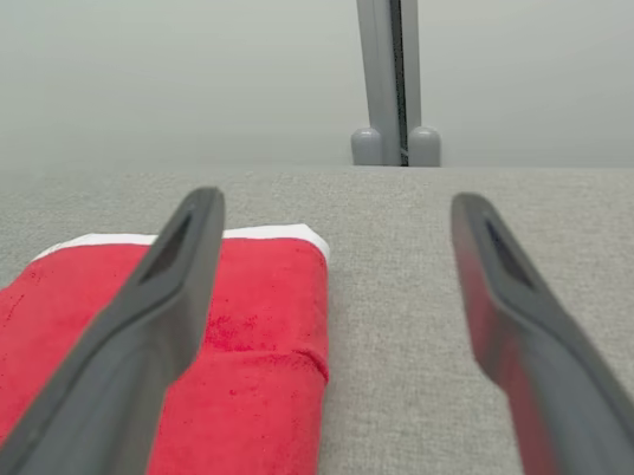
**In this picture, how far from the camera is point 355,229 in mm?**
358 millimeters

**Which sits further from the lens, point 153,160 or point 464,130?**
point 153,160

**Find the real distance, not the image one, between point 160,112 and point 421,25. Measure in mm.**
362 millimeters

